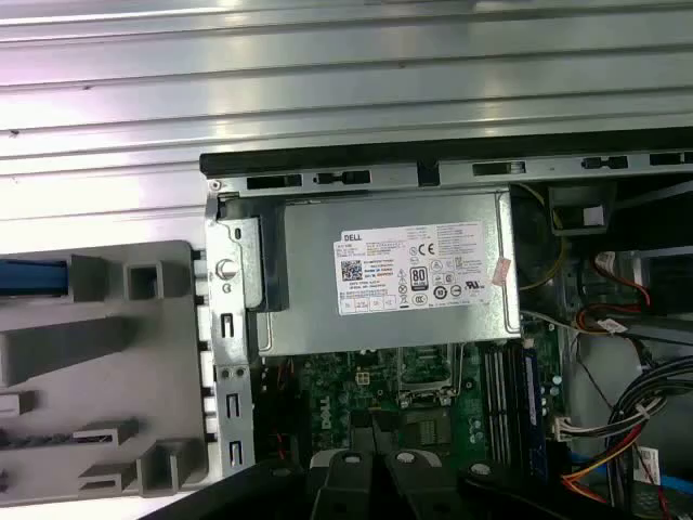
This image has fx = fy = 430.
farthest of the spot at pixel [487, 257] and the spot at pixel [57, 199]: the spot at pixel [57, 199]
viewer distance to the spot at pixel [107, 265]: 37 centimeters
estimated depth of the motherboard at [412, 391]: 35 centimeters
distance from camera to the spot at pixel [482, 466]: 11 centimeters
